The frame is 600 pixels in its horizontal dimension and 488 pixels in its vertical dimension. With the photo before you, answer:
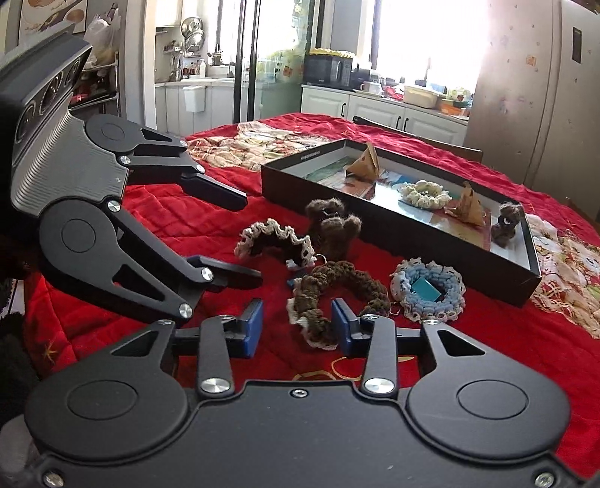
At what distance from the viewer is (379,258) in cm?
25.5

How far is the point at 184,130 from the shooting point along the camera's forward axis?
315.5 centimetres

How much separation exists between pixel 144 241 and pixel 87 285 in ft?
0.132

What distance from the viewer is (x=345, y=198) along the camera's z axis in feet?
0.888

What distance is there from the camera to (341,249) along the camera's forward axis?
0.238 metres

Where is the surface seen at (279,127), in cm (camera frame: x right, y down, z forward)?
(-4.7, -27.7, 67.1)

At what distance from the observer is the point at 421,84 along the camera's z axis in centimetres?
184.0

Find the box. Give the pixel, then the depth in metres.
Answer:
(394, 240), 0.257 metres

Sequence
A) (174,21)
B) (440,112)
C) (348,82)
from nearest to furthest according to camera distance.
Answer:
(440,112), (348,82), (174,21)

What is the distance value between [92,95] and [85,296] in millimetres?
1791

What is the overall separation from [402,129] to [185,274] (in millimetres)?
1972

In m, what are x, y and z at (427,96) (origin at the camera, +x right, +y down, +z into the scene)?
(0.933, -1.009, 1.683)

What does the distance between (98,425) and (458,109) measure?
2140 mm

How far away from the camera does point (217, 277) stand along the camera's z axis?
0.160m

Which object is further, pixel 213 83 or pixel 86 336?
pixel 213 83

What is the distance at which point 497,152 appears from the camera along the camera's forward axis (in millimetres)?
1138

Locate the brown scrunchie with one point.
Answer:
(330, 297)

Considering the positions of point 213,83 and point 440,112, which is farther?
point 213,83

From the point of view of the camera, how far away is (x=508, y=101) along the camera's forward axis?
98.5 cm
